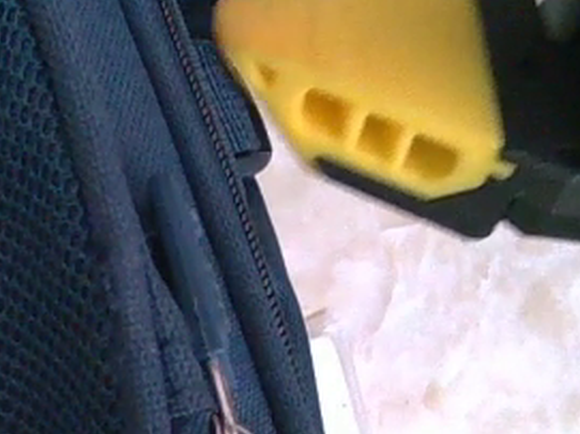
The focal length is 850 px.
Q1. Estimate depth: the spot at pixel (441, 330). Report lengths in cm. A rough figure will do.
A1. Approx. 36 cm

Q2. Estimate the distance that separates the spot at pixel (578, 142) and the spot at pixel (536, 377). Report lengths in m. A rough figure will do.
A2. Approx. 0.24 m

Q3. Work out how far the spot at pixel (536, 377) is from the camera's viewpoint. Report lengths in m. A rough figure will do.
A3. Approx. 0.39 m

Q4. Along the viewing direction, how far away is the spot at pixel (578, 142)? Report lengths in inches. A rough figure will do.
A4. Approx. 7 in

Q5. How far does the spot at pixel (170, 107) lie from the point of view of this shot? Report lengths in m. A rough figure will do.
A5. Approx. 0.12 m

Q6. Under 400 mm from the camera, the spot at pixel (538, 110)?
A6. Yes

